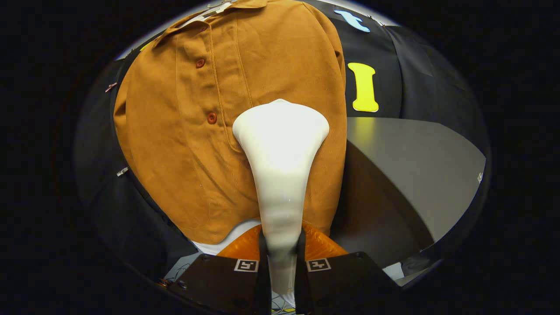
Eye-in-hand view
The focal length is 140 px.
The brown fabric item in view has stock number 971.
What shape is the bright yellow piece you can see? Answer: It is shaped like a capital letter I.
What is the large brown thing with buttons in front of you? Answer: It is a shirt.
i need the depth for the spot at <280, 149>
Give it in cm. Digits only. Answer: 12
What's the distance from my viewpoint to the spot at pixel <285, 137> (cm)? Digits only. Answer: 13
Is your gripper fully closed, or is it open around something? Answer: It is partly open, with its jaws around a white object.
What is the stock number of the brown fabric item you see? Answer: Its stock number is 971.
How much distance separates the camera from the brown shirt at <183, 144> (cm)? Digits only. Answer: 17
